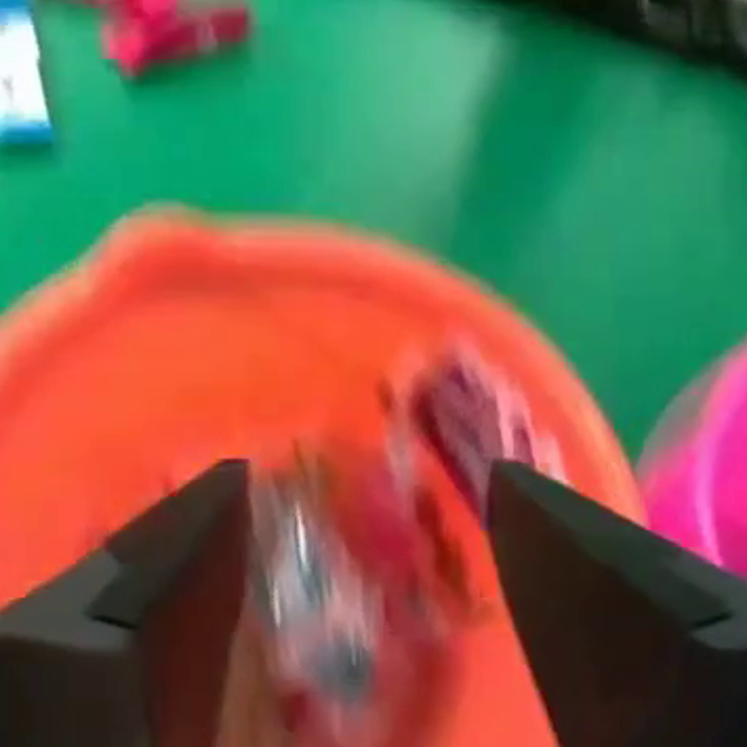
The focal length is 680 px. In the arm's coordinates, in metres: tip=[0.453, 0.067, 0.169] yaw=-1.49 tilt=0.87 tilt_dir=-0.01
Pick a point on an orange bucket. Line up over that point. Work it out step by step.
Orange bucket: at (211, 346)
Where the gripper would land: (317, 612)
Gap right in the image: about -0.034 m
Gap up in the image: about 0.067 m
Image right, in the arm's axes = (cos(yaw), sin(yaw)) = (cos(-1.49), sin(-1.49)) = (0.081, -0.997)
Image up, in the arm's axes = (-sin(yaw), cos(yaw)) = (0.997, 0.081)
Move = gap right * image right + gap up * image up = -0.034 * (0.081, -0.997) + 0.067 * (0.997, 0.081) = (0.064, 0.039) m
Goal = tip + move = (0.453, 0.067) + (0.064, 0.039) = (0.517, 0.106) m
Length of the move = sqrt(0.064^2 + 0.039^2) = 0.075 m
Lined up already (within 0.02 m)? 0.075 >= 0.02, so no
